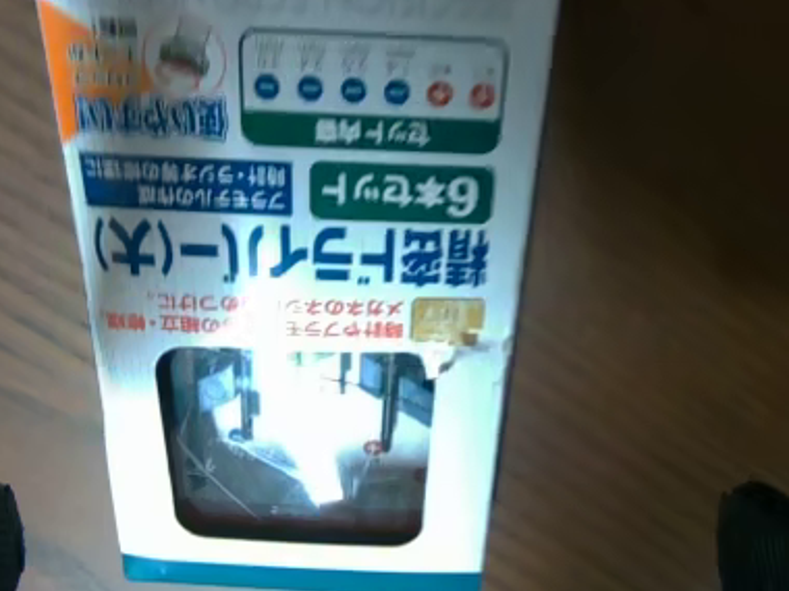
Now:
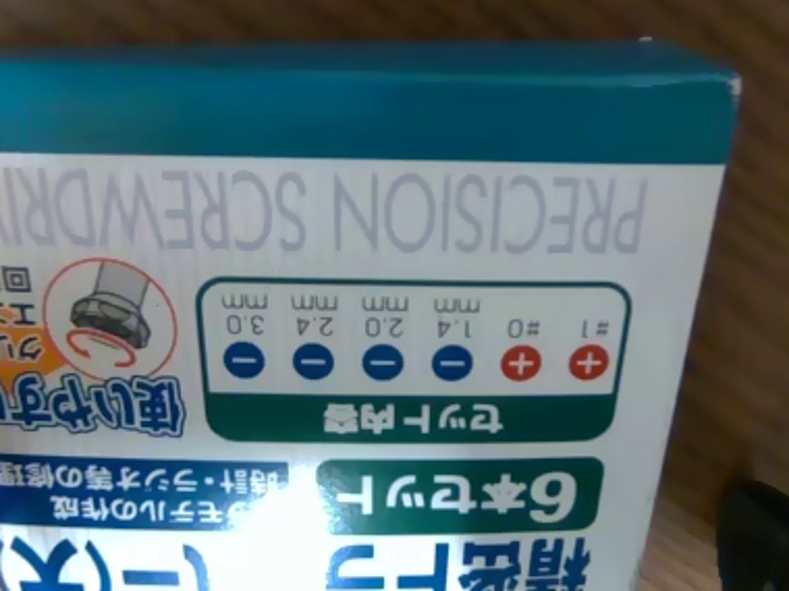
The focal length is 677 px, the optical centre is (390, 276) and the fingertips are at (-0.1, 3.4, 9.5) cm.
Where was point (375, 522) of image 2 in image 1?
[346, 209]
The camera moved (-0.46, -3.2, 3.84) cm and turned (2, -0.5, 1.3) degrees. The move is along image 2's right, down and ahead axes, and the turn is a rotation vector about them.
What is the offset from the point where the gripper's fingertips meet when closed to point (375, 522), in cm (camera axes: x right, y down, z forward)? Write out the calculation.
Match in image 1: (346, 209)
Lens distortion: small
Without the rotation = (346, 209) rotated by (-2, 0.5, -1.3) degrees = (351, 234)
Disparity in y = 234 - 522 = -288 px
Pixels from centre = 234 - 276 = -42 px
Depth = (focal length * move down - pixels from centre * move ahead) / disparity = (677 * (-3.2) - (-42) * 3.84) / (-288) = (-2166.4 - (-161.28)) / (-288) = -2005.12 / (-288) = 7.0 cm
Right of the camera = (x - centre x) * depth / focal length = (375 - 390) * 7.0 / 677 = -0.2 cm
Down from the camera = (y - centre y) * depth / focal length = (522 - 276) * 7.0 / 677 = 2.5 cm
From the fingertips = (right, down, depth) - fingertips = (-0.2, 2.5, 7.0) - (-0.1, 3.4, 9.5) = (-0.1, -0.9, -2.5) cm
Would the fingertips close on that exact spot? no
